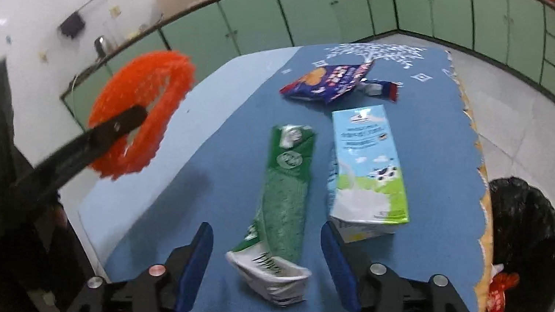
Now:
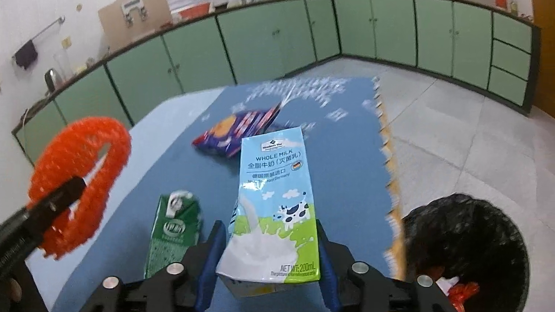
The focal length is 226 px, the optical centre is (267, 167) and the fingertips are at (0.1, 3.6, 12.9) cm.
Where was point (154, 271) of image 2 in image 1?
[269, 204]
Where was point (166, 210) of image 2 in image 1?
[280, 141]
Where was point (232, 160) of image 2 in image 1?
[329, 107]
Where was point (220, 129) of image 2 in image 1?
[310, 79]
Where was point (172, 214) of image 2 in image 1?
[288, 145]
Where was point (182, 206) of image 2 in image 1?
[301, 137]
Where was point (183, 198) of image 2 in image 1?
[301, 129]
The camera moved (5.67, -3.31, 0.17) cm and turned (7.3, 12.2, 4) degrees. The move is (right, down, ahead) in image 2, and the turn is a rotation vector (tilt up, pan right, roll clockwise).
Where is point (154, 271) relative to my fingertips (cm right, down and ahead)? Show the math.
Same point in image 1: (269, 204)
Lens distortion: too large to triangulate
Depth by eye ≈ 14.0 cm
Right of the camera ≈ -8.4 cm
Down from the camera ≈ 7.8 cm
From the fingertips = (right, down, depth) - fingertips = (-8.4, 7.8, 14.0) - (0.1, 3.6, 12.9) = (-8.5, 4.2, 1.1) cm
Between the fingers? no
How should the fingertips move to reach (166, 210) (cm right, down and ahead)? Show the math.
Same point in image 1: (280, 141)
Lens distortion: too large to triangulate
Depth by eye ≈ 17.2 cm
Right of the camera ≈ -8.4 cm
Down from the camera ≈ 3.6 cm
From the fingertips = (right, down, depth) - fingertips = (-8.4, 3.6, 17.2) - (0.1, 3.6, 12.9) = (-8.5, 0.0, 4.3) cm
Between the fingers? no
